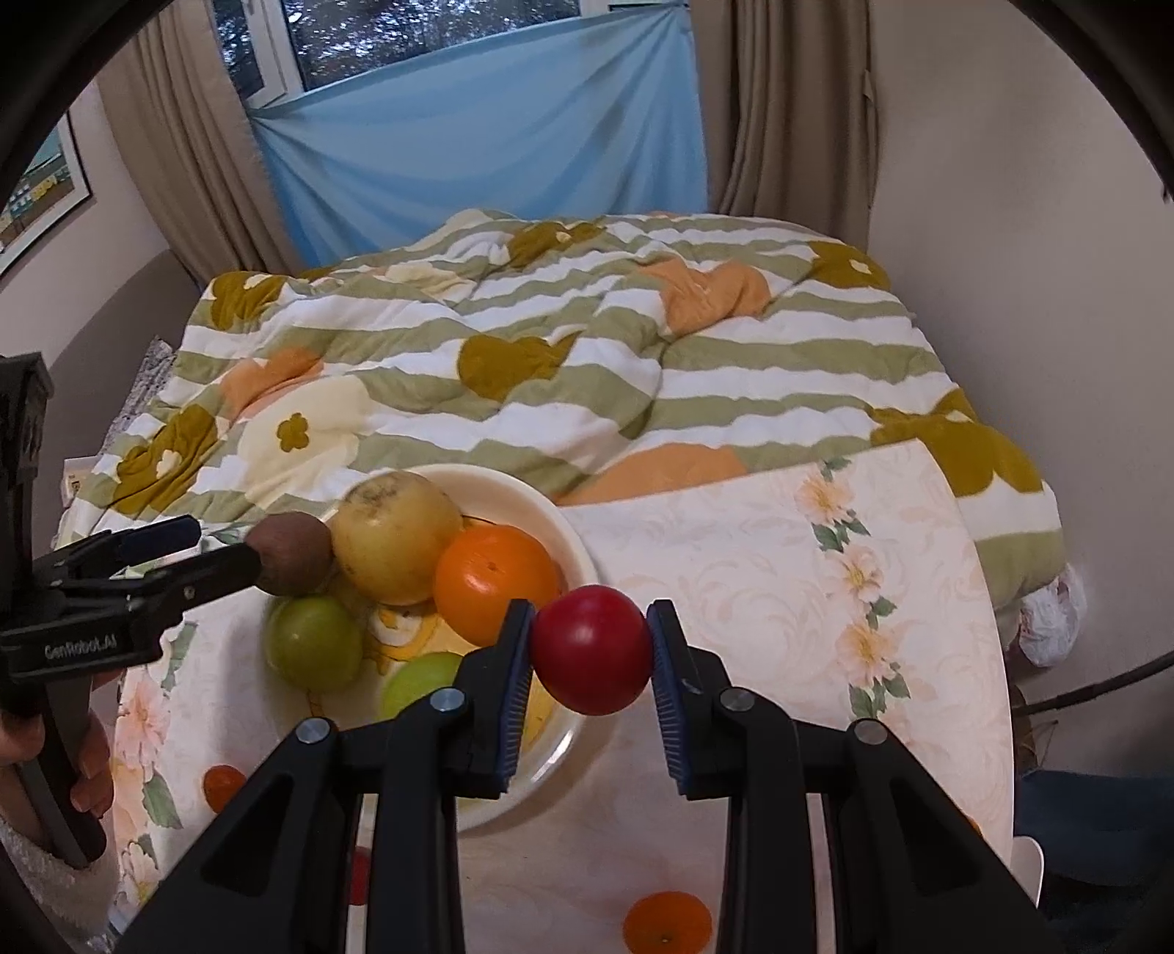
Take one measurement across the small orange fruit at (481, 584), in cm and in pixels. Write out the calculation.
True size ~ 5.7 cm
Edge pixels: (440, 615), (539, 542)
Size in pixels = sqrt((539 - 440)**2 + (615 - 542)**2) = 123 px
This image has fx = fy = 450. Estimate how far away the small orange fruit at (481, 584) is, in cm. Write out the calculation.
Depth = focal length * true size / size in pixels = 450 * 5.7 / 123 = 20.9 cm
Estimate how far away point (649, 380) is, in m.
0.577
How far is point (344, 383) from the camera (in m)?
0.619
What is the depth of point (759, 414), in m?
0.514
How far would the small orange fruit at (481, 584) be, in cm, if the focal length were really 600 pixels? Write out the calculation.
Depth = focal length * true size / size in pixels = 600 * 5.7 / 123 = 27.8 cm
